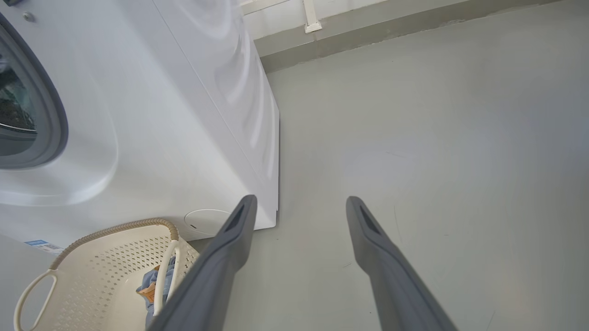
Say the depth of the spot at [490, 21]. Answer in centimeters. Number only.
72.2
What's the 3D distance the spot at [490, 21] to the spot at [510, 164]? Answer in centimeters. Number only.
62.7
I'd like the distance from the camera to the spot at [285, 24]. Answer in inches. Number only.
36.2
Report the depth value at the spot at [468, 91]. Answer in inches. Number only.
21.6
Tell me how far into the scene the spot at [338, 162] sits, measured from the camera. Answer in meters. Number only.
0.518
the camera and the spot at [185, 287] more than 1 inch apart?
Yes.
